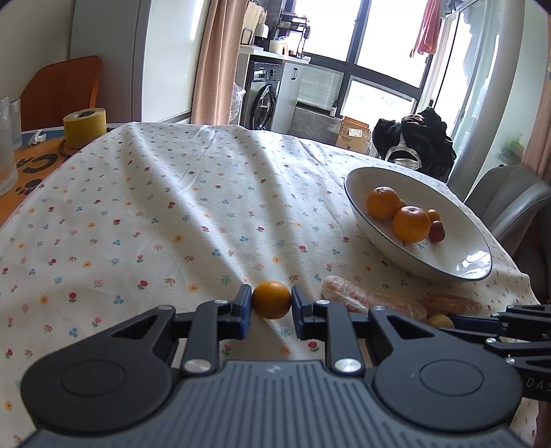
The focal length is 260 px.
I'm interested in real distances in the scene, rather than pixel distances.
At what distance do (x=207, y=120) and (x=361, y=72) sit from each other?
2002 millimetres

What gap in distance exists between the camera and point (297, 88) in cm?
238.0

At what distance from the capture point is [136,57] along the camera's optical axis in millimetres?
644

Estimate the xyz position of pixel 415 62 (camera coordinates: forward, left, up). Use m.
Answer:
(1.888, -1.458, 1.699)

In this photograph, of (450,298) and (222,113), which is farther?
(222,113)

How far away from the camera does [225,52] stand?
38.14 inches

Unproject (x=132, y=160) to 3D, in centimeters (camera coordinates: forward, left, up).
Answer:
(28.7, 18.0, 8.9)

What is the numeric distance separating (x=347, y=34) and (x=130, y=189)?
2.88 metres

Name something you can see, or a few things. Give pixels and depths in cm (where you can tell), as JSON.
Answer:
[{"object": "yellow tape roll", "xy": [85, 127], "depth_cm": 30.7}, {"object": "grey chair", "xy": [510, 200]}, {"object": "small orange", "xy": [272, 299], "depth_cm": 13.5}]

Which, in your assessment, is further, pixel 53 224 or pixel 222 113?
pixel 222 113

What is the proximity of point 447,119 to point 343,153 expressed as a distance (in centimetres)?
155.8

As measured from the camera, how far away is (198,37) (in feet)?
2.75

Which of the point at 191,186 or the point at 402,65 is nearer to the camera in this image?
the point at 191,186

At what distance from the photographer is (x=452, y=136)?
1.23 m

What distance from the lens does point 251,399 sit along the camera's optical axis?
0.05 meters

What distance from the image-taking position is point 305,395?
1.91 inches

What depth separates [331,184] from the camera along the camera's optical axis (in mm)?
341

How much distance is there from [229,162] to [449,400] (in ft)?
1.12
